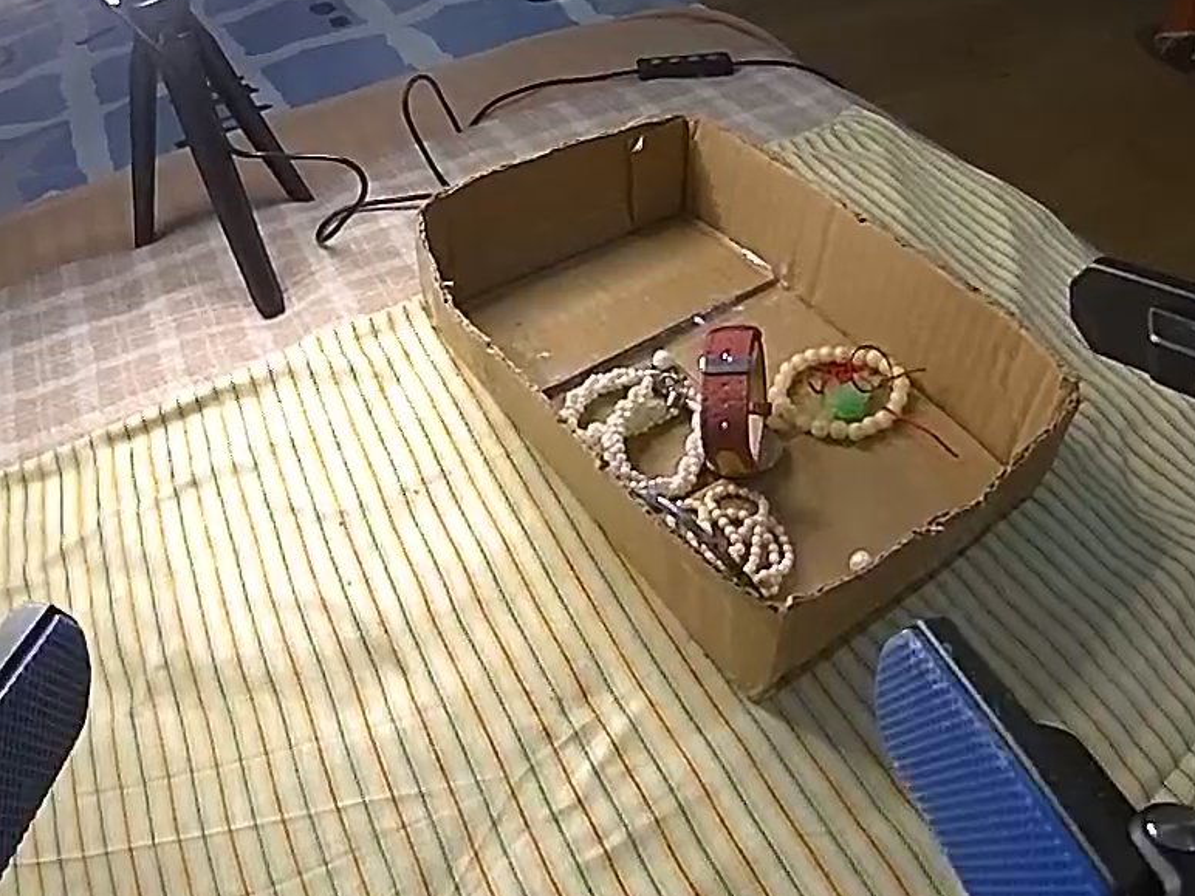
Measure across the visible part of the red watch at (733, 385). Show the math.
Real size ≈ 5.8 cm
Opposite edges: (732, 325), (736, 477)
Size in the image = √((736 − 732)² + (477 − 325)²) = 152 px
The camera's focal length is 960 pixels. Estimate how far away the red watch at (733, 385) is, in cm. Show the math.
Depth = focal length × real size ÷ size in the image = 960 × 5.8 ÷ 152 = 36.6 cm
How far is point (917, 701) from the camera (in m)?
0.097
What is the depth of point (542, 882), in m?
0.263
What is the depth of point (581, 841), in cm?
27.3
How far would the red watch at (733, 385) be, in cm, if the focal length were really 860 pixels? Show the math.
Depth = focal length × real size ÷ size in the image = 860 × 5.8 ÷ 152 = 32.8 cm
